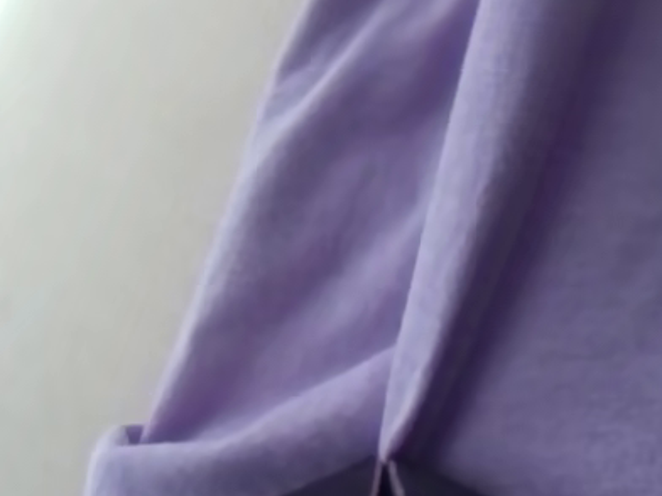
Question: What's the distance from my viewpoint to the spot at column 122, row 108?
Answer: 21.9 cm

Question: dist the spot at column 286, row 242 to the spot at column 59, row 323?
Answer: 11.2 cm

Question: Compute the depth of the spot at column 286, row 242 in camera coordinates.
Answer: 15.4 cm

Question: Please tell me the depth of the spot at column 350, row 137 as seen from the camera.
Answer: 15.4 cm

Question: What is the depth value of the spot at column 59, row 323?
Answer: 20.8 cm

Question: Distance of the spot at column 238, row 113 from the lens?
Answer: 19.1 cm

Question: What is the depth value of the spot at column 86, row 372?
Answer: 19.6 cm

